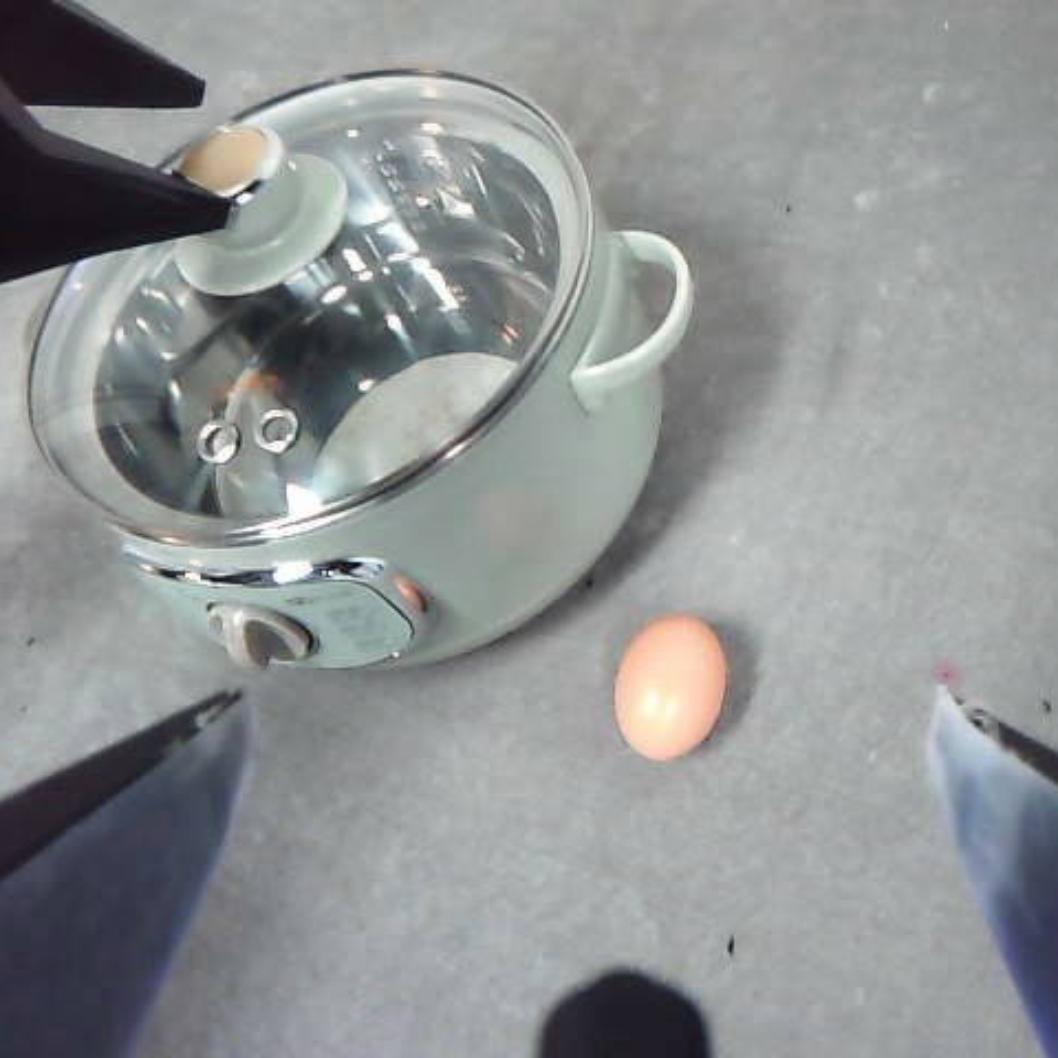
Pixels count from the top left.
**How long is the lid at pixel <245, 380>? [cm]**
23.3 centimetres

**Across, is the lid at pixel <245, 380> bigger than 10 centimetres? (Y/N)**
Y

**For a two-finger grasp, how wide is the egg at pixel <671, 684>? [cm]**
4.2 centimetres

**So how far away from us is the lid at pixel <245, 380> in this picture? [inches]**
18.3 inches

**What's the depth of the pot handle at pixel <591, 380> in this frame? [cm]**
35.8 centimetres

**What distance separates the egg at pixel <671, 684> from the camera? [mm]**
380 millimetres

